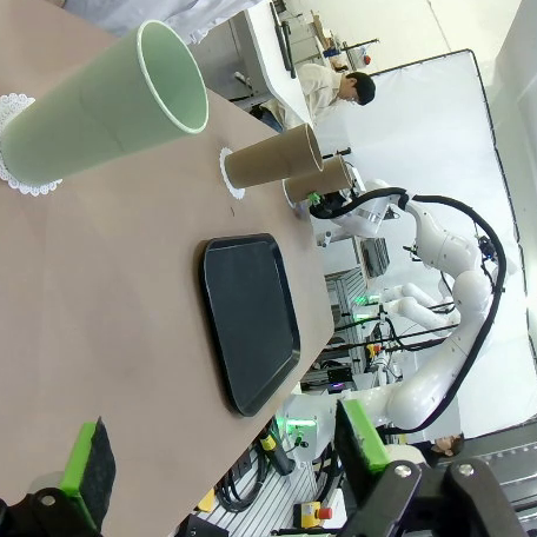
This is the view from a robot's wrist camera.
Operator: If someone pokes the right side of the mint cup seen at <138, 98> from the camera's perspective, does it slide closer or farther with respect to the tan cup seen at <287, 154>?
(1) closer (2) farther
Robot: 2
Operator: Would the mint cup seen at <138, 98> have to move rightward in the picture to reach its centre?
(1) yes (2) no
Robot: 1
Operator: If a point cloud filter discards everything beyond a cutoff distance, which of the tan cup seen at <287, 154> or the mint cup seen at <138, 98> could survive while the other is cut?
(1) the tan cup (2) the mint cup
Robot: 2
Operator: If this photo were flipped top-to-bottom, on which side would the coaster seen at <7, 106> appear, right or left?
(1) left (2) right
Robot: 1
Operator: Could the gripper sweep through the whole right half of the photo and hit the part of the coaster seen at <7, 106>?
(1) yes (2) no
Robot: 2
